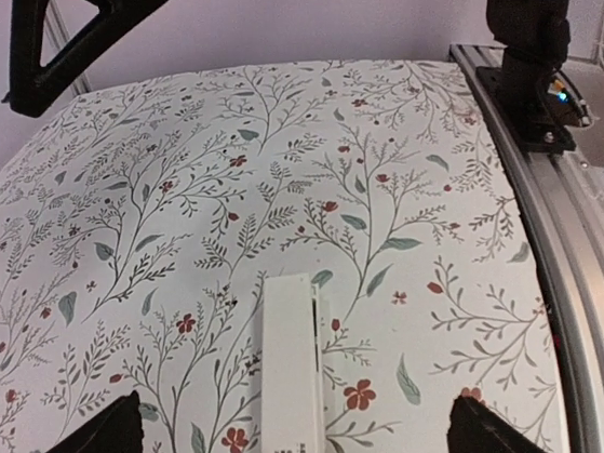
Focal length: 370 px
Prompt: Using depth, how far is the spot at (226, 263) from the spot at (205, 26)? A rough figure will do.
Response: ~49cm

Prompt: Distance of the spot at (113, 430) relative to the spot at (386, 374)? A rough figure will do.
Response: ~16cm

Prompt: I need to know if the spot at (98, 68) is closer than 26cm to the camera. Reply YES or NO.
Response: NO

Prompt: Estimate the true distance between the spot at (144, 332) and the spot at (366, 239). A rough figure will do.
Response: ~17cm

